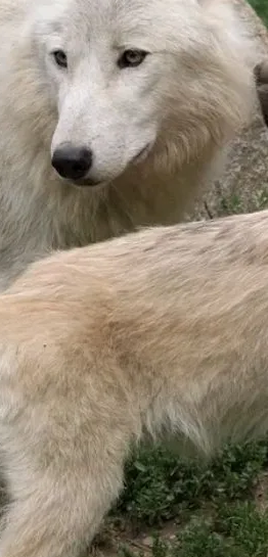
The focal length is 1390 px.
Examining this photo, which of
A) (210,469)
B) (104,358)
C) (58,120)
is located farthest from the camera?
(210,469)

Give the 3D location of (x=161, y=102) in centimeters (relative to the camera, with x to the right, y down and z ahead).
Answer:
(10, -63, 504)

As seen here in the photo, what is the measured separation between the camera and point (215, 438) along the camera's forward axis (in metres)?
4.36

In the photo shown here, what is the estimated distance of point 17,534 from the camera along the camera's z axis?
3996mm

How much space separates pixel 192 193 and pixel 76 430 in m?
1.71

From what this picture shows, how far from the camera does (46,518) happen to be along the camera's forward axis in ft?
13.1

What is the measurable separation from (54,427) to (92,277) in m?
0.50

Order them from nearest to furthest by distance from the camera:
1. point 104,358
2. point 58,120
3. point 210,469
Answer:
point 104,358
point 58,120
point 210,469

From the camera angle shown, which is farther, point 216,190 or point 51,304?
point 216,190

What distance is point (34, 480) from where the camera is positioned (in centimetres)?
402

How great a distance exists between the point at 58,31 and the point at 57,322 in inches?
55.7

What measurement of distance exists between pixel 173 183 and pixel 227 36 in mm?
590

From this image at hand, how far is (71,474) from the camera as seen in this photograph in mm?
4024

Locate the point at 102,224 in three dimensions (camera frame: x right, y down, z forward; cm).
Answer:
(-12, -21, 538)

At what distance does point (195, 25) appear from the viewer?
5111mm

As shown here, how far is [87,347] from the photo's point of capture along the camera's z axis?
4055 mm

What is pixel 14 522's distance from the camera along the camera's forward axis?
4.02m

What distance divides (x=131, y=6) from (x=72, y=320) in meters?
1.41

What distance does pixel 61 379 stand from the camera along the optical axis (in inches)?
158

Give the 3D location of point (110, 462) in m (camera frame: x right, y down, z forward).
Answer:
(-0.07, 0.54, 4.07)

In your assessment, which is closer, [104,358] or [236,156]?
[104,358]

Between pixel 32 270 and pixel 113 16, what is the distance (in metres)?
1.08
